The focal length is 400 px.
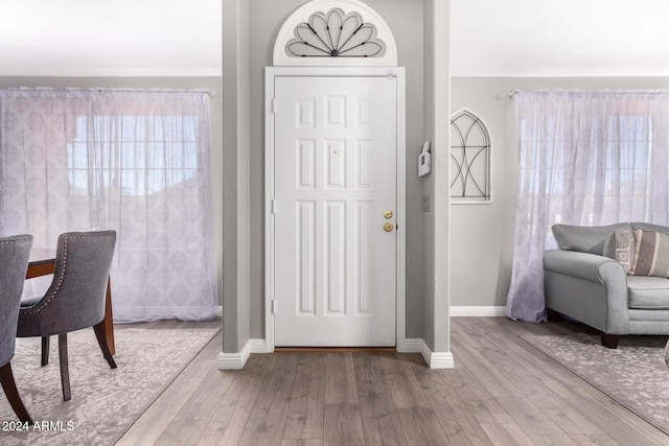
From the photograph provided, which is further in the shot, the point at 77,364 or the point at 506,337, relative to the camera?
the point at 506,337

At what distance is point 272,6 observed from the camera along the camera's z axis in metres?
2.96

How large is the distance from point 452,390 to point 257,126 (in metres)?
2.21

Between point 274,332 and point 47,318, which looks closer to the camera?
point 47,318

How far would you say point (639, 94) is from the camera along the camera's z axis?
162 inches

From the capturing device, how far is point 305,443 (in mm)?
1716

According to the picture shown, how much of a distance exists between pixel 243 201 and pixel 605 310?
287 cm

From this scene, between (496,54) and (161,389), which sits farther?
(496,54)

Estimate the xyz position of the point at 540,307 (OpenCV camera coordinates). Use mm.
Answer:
(2078, 852, 3988)

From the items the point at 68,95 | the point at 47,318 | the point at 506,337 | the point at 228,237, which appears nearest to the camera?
the point at 47,318

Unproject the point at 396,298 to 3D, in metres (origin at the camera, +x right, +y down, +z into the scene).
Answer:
(0.47, 0.57, 2.97)

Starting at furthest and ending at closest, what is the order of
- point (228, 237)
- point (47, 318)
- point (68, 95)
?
point (68, 95) > point (228, 237) > point (47, 318)

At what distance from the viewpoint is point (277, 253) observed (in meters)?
2.97

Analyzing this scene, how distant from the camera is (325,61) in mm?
2984

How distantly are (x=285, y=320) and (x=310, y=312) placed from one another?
0.64 ft

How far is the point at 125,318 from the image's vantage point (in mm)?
3979

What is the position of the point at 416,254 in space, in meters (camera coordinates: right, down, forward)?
(0.62, 0.24, 2.98)

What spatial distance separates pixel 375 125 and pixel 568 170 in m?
2.38

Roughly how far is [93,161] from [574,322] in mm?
5098

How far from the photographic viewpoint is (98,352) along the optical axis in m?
2.98

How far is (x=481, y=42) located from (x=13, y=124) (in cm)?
466

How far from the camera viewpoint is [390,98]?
297 cm

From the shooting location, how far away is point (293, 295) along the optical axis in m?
2.98
